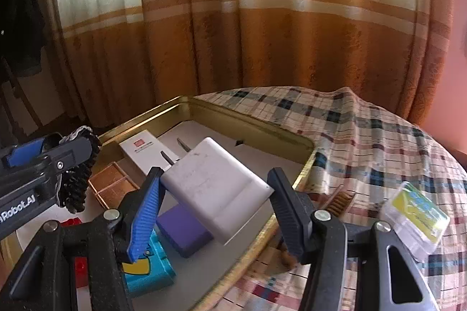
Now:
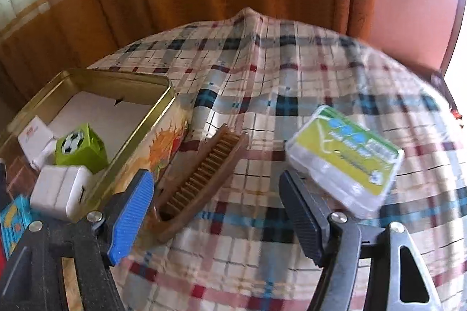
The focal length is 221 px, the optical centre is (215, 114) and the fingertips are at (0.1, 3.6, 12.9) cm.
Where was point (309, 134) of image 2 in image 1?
[398, 200]
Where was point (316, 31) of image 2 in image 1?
[395, 119]
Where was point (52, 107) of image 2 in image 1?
[159, 126]
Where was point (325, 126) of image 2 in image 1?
[407, 195]
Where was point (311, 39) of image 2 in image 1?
[393, 126]
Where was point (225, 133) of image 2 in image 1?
[341, 192]
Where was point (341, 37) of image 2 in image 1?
[413, 127]
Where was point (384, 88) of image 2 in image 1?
[440, 173]
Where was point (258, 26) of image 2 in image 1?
[355, 106]
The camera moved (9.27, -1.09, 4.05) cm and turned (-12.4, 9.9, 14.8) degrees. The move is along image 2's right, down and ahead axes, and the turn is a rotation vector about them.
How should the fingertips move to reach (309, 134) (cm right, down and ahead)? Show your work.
In image 1: (398, 200)
Lens distortion: too large to triangulate
Depth by eye ~ 13.9 cm
Right of the camera ~ 6.4 cm
Down from the camera ~ 1.3 cm
Offset = (right, down, depth) - fingertips = (6.4, 1.3, 13.9) - (0.1, 3.6, 12.9) = (6.3, -2.3, 1.0) cm
Is that point where the fingertips would close? no
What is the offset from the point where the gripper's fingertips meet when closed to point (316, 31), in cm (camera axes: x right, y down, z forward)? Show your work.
In image 1: (395, 119)
Lens distortion: too large to triangulate
Depth by eye ~ 26.4 cm
Right of the camera ~ 13.8 cm
Down from the camera ~ -11.5 cm
Offset = (right, down, depth) - fingertips = (13.8, -11.5, 26.4) - (0.1, 3.6, 12.9) = (13.7, -15.1, 13.5) cm
Is that point where the fingertips would close? no
